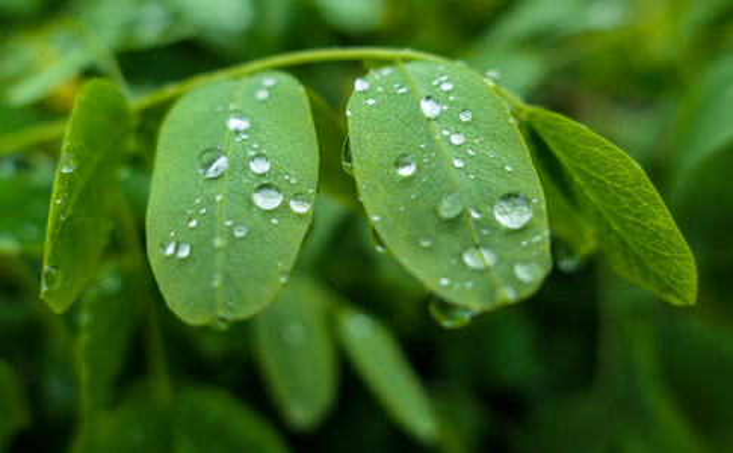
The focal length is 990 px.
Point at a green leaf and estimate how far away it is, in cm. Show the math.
Pixel: (231, 197)
Edges: (201, 323), (262, 73)
Apparent size = √((262 − 201)² + (323 − 73)²) = 257 px
Actual size ≈ 2.4 cm
Depth = focal length × actual size / apparent size = 990 × 2.4 / 257 = 9.2 cm
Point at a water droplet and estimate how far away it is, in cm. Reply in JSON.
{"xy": [449, 313], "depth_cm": 9.5}
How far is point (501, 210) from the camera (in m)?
0.091
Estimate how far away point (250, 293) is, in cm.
8.8
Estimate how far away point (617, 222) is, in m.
0.099
